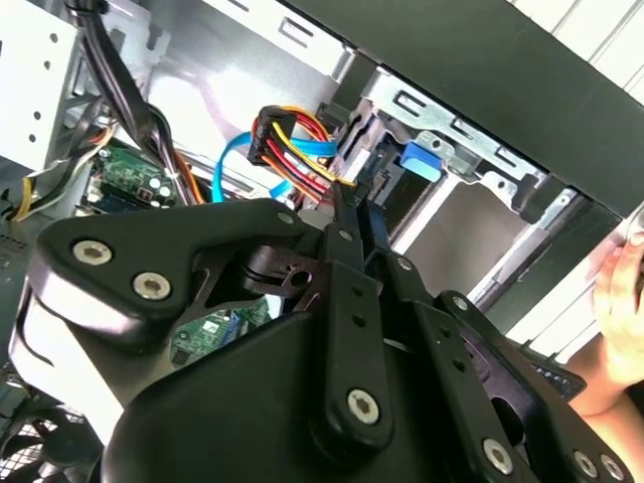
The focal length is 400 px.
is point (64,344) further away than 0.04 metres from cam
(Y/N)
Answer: Y
